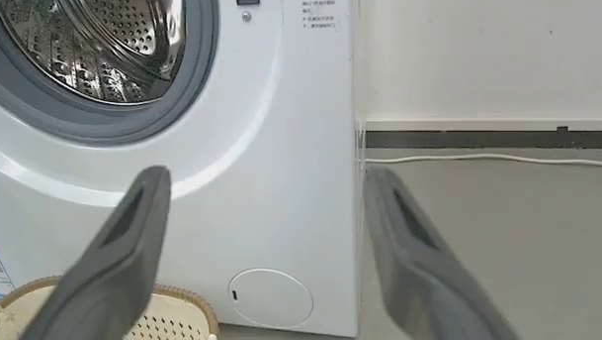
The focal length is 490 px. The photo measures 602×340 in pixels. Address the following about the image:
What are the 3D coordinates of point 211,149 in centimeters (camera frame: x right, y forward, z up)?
(-10.2, 55.2, 2.4)

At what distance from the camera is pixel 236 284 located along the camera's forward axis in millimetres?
645

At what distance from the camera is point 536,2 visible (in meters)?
0.92

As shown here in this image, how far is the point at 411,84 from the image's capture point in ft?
3.43

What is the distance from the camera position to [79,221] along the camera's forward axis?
2.055 feet

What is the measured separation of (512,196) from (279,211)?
57.5 centimetres

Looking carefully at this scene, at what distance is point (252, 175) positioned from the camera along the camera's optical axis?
545 mm

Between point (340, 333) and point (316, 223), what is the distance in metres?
0.19

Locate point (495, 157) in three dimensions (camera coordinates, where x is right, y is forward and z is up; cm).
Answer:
(41.1, 107.4, 2.9)

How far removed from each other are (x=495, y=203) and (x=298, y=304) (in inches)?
19.13

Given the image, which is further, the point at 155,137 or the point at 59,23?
the point at 59,23

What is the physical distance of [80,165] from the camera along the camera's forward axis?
0.60m

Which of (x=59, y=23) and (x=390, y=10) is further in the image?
(x=390, y=10)

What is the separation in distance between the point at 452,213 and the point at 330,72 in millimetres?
554

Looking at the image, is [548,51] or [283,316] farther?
[548,51]

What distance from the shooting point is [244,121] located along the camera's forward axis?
52.6cm

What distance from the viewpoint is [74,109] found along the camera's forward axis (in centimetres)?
59.2
